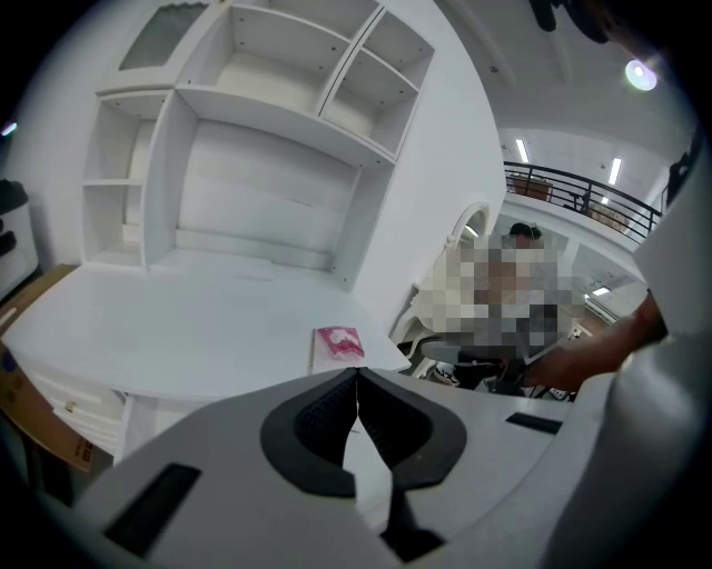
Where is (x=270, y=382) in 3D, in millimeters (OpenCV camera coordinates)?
(-136, 157, 234)

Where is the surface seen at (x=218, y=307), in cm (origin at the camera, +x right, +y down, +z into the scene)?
(-32.0, 5.0, 33.1)

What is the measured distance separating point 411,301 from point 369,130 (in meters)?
1.19

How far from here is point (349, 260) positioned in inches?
27.33

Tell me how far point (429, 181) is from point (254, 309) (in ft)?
3.62

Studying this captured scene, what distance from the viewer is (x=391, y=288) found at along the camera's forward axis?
115.0 cm

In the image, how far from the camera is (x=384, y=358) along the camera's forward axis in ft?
1.26

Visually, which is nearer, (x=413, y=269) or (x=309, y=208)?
(x=309, y=208)

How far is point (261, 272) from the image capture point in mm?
544

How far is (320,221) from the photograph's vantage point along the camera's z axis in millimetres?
716

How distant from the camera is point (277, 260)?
689mm

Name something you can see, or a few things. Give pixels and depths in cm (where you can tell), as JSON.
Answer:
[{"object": "shelf hutch", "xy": [268, 101]}, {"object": "packet", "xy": [339, 342], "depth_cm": 34.1}]

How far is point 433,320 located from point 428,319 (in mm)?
41

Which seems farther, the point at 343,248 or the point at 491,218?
the point at 491,218

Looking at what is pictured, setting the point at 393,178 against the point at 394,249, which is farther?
the point at 394,249

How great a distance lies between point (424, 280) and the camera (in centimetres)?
129.8

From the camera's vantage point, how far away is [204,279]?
39.0 centimetres

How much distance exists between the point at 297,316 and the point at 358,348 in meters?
0.18
